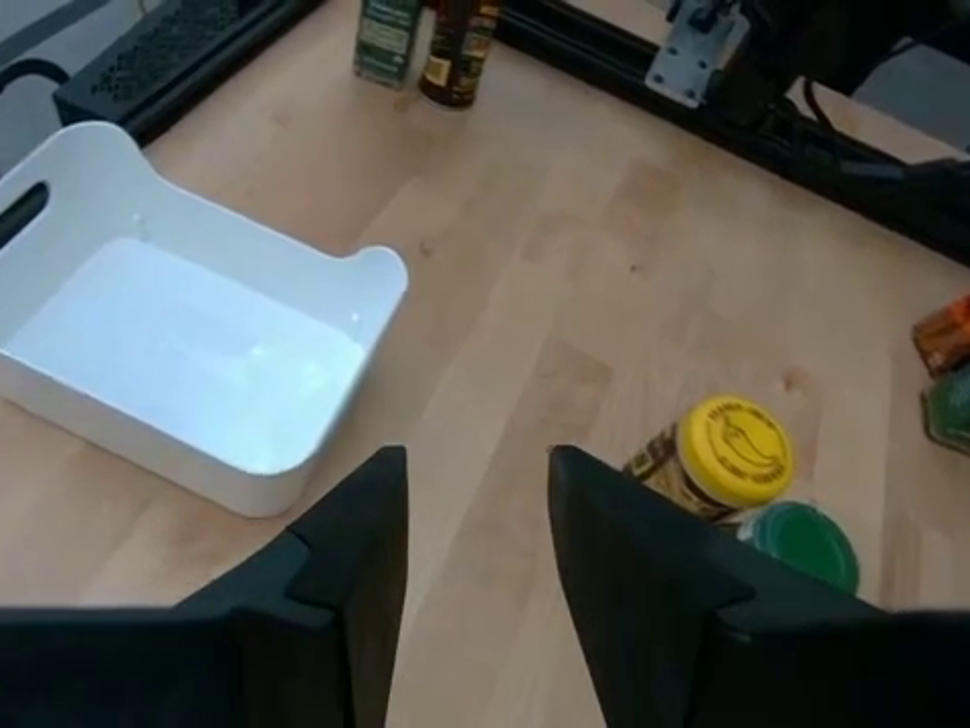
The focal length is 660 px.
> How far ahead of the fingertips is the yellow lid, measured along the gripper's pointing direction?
15.4 cm.
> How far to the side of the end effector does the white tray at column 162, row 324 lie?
Left: 15.4 cm.
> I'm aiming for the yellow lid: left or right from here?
Right.
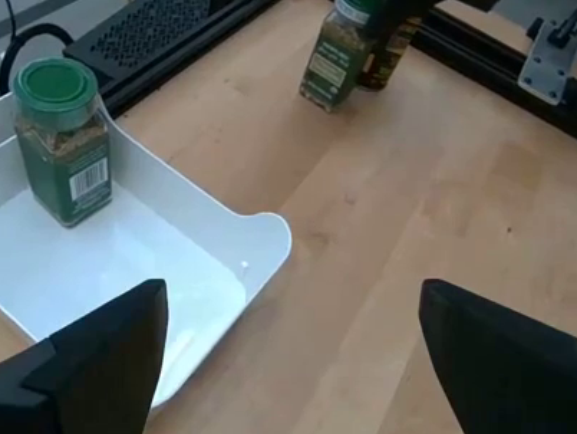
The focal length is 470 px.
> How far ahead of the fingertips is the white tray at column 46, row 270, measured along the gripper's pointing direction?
18.0 cm.
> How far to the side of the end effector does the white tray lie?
Left: 14.4 cm.
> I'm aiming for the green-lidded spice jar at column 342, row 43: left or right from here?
Right.
